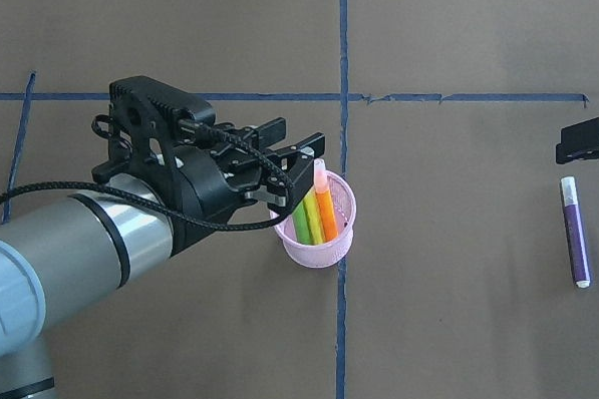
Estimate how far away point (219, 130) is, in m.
0.63
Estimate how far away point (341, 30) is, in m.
0.93
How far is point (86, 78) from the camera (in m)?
0.90
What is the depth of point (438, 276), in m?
0.82
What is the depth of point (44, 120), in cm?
88.5
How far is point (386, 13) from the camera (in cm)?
94.3
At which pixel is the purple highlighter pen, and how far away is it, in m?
(573, 221), 0.833 m
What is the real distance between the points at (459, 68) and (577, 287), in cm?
31.3
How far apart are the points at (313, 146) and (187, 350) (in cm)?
31.1
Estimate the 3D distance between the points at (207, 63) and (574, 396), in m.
0.60
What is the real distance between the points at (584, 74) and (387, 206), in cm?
31.5
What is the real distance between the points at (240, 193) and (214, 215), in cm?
2.9
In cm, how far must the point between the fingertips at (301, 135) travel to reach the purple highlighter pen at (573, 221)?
36.5
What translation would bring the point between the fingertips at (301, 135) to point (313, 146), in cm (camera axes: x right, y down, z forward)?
1.3, 1.2, -3.1
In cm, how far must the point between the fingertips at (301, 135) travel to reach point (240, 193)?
12.4
